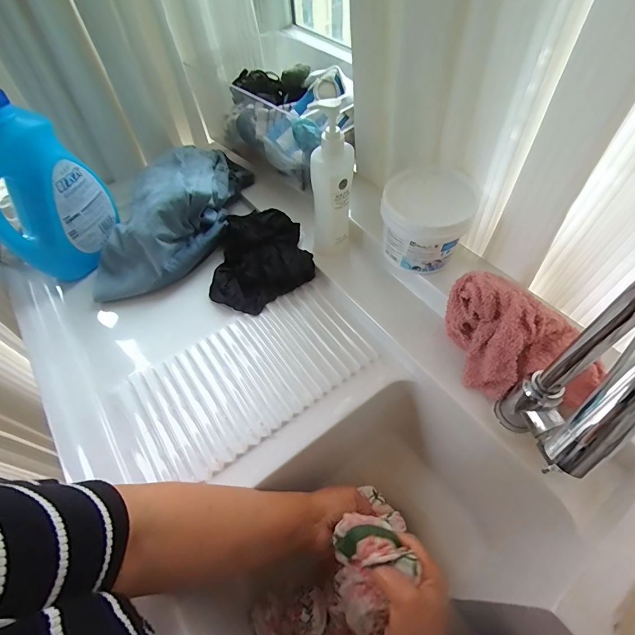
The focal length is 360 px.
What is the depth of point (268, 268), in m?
0.58
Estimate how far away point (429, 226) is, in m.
0.46
